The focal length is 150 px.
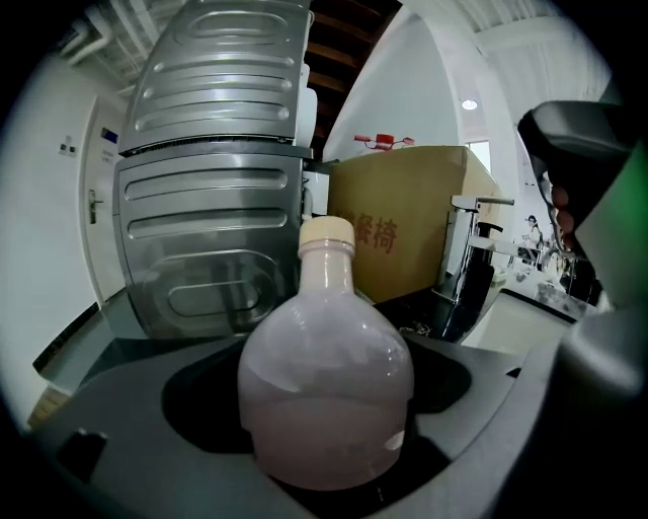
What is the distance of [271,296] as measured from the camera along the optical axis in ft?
1.310

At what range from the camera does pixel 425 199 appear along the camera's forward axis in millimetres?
279

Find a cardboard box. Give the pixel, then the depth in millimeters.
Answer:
(405,218), 329 millimeters

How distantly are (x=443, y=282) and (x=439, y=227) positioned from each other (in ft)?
0.374

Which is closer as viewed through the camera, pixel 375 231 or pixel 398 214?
pixel 398 214

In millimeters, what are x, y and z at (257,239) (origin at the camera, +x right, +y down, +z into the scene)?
(-160, -50, 349)

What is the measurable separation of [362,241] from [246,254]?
34.1 centimetres

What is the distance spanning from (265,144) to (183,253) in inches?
12.51

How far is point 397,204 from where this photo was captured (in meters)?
0.341

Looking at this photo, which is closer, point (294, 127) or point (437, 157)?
point (437, 157)

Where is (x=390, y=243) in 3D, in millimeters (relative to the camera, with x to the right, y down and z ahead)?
(172, -44, 379)

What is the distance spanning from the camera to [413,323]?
0.551 ft

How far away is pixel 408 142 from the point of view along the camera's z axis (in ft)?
1.222

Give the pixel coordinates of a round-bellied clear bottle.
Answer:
[325, 395]

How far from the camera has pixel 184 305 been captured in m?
0.305

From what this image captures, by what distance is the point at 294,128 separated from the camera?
305 millimetres

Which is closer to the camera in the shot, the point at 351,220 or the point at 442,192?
the point at 442,192

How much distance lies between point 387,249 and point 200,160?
50.0cm

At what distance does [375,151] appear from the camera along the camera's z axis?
43.6 cm

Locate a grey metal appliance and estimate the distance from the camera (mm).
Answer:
(219, 203), 291 mm
